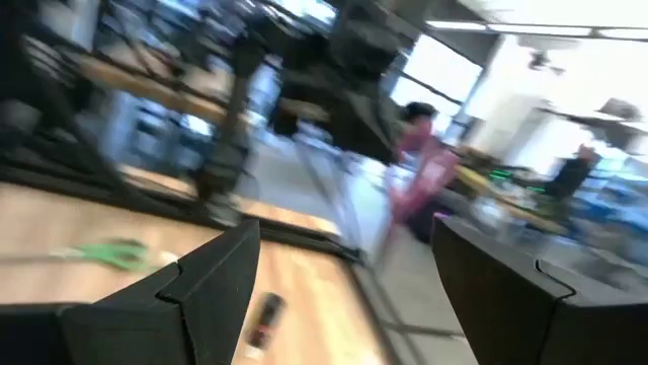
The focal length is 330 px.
Prompt: Where along the depth axis is the spot at x=240, y=236, counting from the camera?
1) 0.09 m
2) 0.04 m
Response: 1

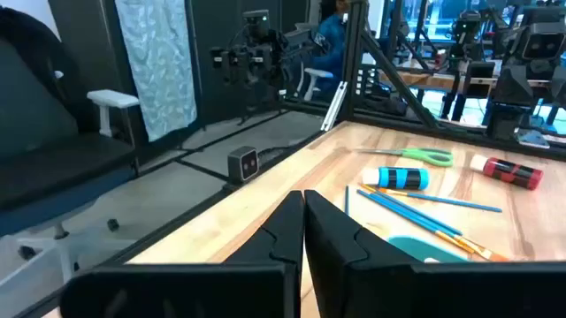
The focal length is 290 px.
Prompt: Where along the depth axis is the spot at x=507, y=148, counting from the camera?
1) 0.62 m
2) 0.31 m
Response: 1

